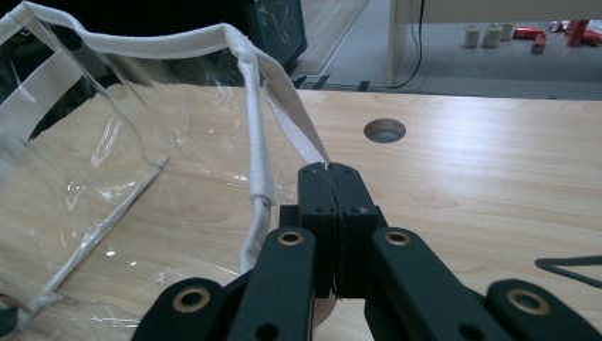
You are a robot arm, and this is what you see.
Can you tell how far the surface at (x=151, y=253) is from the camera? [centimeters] Maybe 30.1 cm.
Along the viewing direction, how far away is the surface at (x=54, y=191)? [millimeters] I'd estimate 400 mm.
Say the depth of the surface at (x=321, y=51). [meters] I'd estimate 2.044 m.
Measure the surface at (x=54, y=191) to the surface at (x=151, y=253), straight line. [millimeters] It comes to 208 mm.
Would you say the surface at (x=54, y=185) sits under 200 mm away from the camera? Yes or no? no
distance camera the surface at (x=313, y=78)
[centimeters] The depth is 180.7 cm.
